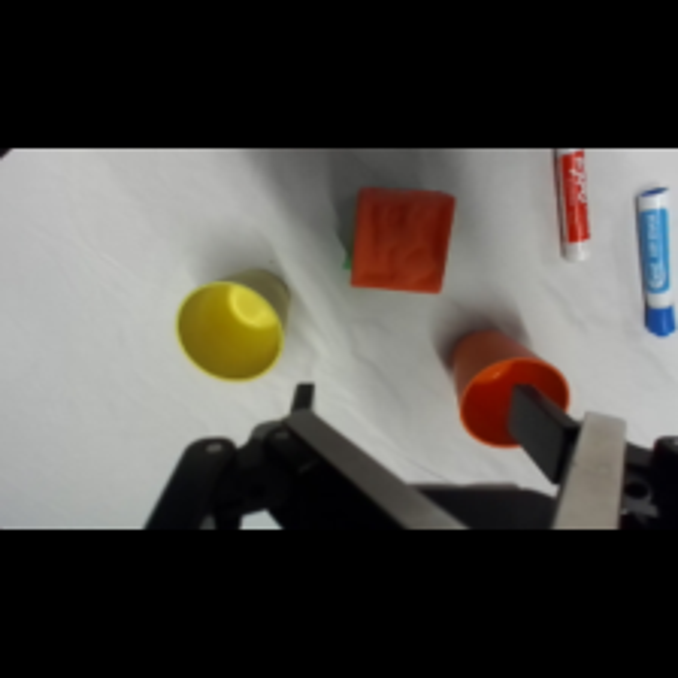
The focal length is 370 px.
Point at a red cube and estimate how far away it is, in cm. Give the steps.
Pixel: (404, 237)
Edges: (398, 288), (406, 191)
Size in the image = √((406 - 398)² + (288 - 191)²) = 97 px
True size ≈ 5.5 cm
Depth = focal length × true size / size in the image = 370 × 5.5 / 97 = 21.0 cm
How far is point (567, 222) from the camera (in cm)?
28.8
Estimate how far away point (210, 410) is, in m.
0.39
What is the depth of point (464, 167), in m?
0.29
